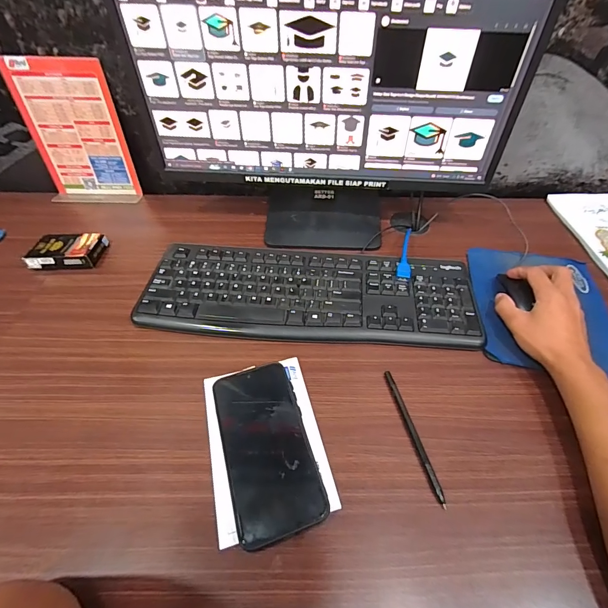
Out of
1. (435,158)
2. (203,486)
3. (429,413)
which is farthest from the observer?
(435,158)

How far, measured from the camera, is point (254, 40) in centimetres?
40.7

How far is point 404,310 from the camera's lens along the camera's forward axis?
0.44m

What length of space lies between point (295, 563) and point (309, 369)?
179 mm

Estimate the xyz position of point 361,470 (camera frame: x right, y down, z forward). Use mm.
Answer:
(56, 159, 337)

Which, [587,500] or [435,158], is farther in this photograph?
[435,158]

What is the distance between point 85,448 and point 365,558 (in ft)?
0.93

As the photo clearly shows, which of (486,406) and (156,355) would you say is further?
(156,355)

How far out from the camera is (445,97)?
432 mm

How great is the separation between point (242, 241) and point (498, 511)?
1.526 ft

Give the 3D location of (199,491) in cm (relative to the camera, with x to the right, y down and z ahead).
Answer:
(-9.5, 17.1, 32.9)

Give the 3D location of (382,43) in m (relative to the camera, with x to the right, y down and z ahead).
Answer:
(0.093, -0.306, 0.399)

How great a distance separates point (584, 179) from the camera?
0.64 meters

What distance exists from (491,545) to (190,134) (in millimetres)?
584

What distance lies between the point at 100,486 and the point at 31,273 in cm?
34.5

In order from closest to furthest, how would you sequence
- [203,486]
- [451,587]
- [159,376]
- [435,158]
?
[451,587]
[203,486]
[159,376]
[435,158]

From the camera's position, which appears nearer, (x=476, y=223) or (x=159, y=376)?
(x=159, y=376)

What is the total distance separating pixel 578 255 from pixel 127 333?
0.68m

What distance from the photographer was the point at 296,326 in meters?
0.43

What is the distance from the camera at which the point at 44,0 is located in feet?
1.58

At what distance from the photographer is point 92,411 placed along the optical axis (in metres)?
0.39

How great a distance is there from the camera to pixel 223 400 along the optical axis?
37.1cm

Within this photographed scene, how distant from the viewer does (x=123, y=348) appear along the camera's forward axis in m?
0.44
